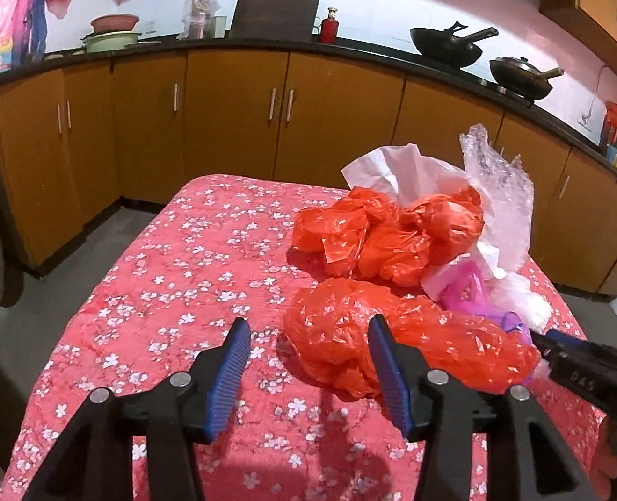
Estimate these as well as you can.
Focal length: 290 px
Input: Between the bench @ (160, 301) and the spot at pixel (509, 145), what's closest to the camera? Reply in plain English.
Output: Between the bench @ (160, 301) and the spot at pixel (509, 145), the one that comes first in depth is the bench @ (160, 301).
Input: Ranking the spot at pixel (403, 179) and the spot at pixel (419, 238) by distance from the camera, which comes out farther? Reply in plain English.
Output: Of the spot at pixel (403, 179) and the spot at pixel (419, 238), the more remote from the camera is the spot at pixel (403, 179).
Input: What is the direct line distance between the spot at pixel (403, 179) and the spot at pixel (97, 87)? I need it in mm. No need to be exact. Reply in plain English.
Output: Measured in 3D, the distance from the spot at pixel (403, 179) to the spot at pixel (97, 87) is 1190 mm.
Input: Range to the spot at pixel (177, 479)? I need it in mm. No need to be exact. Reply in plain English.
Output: The distance from the camera to the spot at pixel (177, 479) is 41 mm.
